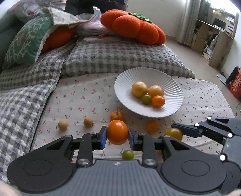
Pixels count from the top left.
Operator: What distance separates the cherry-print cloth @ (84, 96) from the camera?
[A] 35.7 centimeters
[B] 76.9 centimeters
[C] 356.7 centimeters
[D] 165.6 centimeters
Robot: A
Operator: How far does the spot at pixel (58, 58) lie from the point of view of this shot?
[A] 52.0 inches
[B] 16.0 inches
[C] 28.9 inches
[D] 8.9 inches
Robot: B
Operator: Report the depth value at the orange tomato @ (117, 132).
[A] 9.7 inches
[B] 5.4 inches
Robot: B
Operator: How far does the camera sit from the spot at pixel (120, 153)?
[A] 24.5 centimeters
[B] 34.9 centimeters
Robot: A
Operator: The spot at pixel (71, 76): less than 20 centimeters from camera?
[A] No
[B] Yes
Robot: A
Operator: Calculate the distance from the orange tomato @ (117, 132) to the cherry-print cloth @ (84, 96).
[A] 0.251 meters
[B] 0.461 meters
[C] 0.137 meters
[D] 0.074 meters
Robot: A
